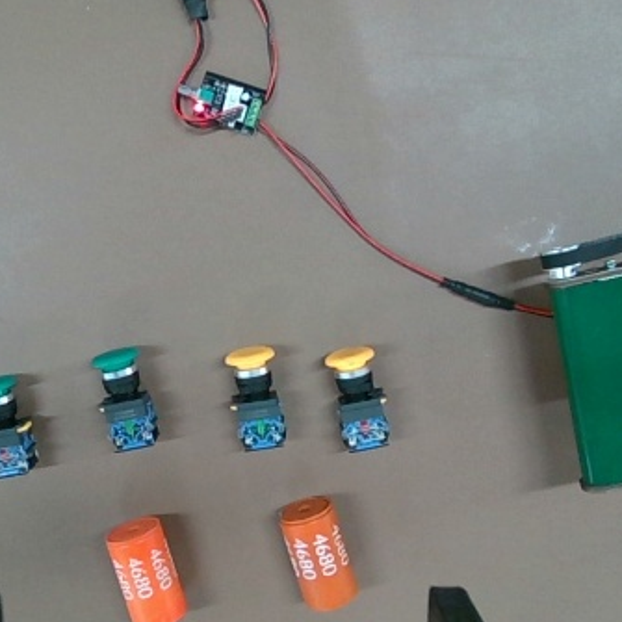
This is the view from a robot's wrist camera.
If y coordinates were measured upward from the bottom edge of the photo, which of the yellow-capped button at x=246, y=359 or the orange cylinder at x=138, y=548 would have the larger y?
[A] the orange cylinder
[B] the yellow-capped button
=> B
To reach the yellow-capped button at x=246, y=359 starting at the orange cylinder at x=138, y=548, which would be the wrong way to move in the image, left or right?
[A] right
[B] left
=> B
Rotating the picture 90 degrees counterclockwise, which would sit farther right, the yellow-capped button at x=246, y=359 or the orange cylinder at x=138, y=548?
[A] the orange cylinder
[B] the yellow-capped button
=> A
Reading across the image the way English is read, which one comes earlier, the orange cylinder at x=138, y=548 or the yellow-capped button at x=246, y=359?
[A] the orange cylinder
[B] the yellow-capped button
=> A
